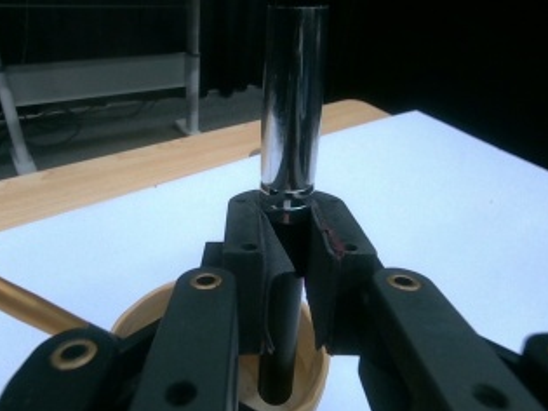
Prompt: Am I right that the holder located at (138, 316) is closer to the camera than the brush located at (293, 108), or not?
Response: no

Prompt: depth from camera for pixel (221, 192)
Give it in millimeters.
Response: Its depth is about 321 mm.

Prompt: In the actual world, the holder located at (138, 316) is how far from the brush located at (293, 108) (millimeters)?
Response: I'd say 80 mm.

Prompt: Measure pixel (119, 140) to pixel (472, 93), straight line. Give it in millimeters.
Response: Approximately 1445 mm.

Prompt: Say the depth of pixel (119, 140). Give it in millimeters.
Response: 1723 mm from the camera.

